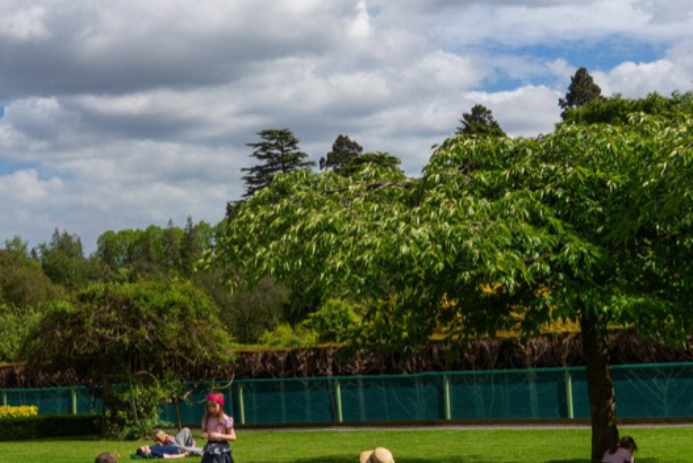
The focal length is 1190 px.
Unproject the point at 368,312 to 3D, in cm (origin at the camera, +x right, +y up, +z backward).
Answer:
(40, -153, -2258)

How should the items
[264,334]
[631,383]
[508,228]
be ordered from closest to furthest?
[508,228], [631,383], [264,334]

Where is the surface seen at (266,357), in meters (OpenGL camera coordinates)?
(-2.64, -4.13, -38.98)

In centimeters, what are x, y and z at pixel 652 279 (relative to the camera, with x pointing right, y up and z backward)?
(421, -68, -1711)

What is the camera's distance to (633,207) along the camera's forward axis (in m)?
16.7

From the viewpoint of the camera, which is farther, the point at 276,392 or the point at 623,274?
the point at 276,392

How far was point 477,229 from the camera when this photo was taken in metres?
15.5

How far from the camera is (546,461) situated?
22.1 m

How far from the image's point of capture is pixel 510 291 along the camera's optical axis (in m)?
16.0

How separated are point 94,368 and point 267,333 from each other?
16.2m

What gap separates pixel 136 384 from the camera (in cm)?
3260

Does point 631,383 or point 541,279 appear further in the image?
point 631,383

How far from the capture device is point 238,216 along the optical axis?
59.8ft

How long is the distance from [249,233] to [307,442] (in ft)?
41.9

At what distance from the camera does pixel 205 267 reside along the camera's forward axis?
59.9 ft

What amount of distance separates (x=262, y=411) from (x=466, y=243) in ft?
78.8

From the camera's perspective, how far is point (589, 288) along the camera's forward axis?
52.9 ft

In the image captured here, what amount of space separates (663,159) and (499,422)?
19191 mm

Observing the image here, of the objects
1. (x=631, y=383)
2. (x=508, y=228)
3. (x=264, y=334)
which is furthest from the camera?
(x=264, y=334)

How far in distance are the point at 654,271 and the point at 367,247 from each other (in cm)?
422

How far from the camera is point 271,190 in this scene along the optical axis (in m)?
18.8

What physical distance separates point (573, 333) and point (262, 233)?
1902 cm

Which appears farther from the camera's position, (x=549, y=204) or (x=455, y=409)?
(x=455, y=409)
